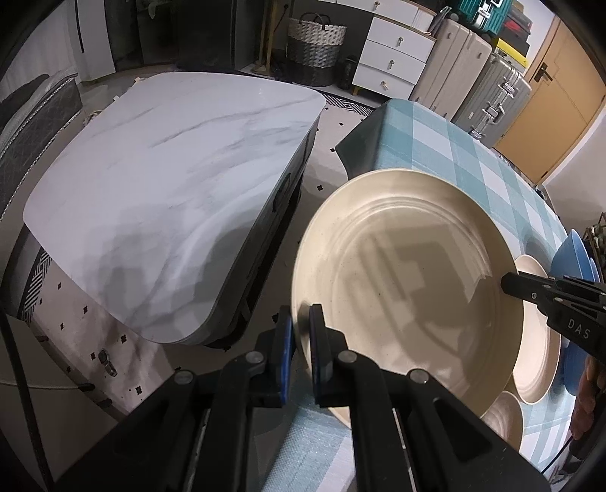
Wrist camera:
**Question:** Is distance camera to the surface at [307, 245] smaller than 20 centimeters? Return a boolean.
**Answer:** true

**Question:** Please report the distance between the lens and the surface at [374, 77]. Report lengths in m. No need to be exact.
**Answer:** 1.00 meters

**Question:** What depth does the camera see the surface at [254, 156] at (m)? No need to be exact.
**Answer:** 0.34 meters

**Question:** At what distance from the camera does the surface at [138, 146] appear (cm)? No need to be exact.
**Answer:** 32 centimeters

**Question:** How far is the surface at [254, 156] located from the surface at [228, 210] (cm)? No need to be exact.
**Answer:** 11 centimeters

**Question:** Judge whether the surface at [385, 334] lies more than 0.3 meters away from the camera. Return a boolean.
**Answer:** false

